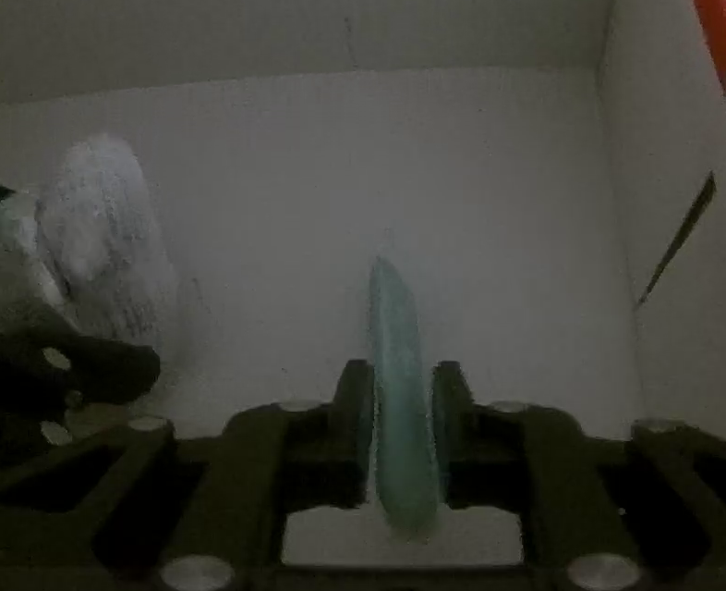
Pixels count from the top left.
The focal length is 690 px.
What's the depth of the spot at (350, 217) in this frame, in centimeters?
22.7 centimeters
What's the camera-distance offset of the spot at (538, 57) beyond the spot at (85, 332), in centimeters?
5.8 centimeters
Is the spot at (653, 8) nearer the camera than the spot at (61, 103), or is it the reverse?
the spot at (653, 8)
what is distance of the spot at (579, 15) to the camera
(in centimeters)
21.4 centimeters
